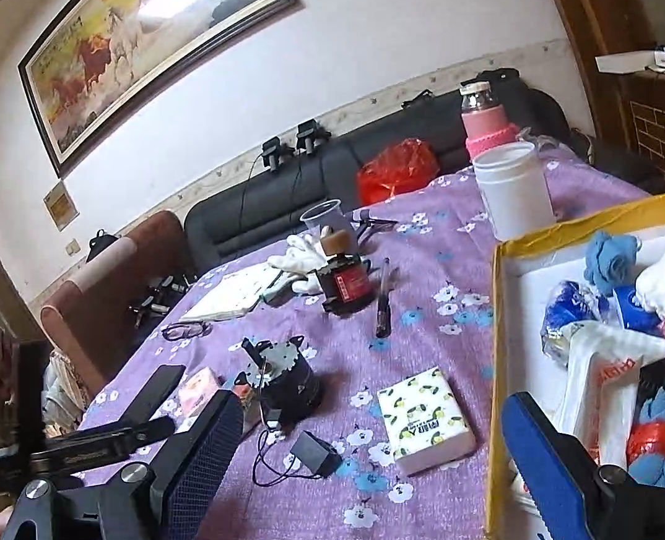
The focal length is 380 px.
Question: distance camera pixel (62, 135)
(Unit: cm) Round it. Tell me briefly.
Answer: 193cm.

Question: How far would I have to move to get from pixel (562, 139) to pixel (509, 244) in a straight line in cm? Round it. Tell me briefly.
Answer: Approximately 127cm.

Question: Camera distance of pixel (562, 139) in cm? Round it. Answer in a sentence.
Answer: It's roughly 126cm from the lens.

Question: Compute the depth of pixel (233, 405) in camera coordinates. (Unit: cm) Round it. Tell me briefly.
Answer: Roughly 11cm from the viewpoint.

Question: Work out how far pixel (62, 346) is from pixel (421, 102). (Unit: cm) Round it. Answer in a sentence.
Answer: It comes to 188cm.

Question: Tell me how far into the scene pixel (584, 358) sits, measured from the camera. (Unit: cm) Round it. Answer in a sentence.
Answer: It's about 16cm away.

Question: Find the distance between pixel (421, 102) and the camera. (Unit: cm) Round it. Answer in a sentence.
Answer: The camera is 155cm from pixel (421, 102).

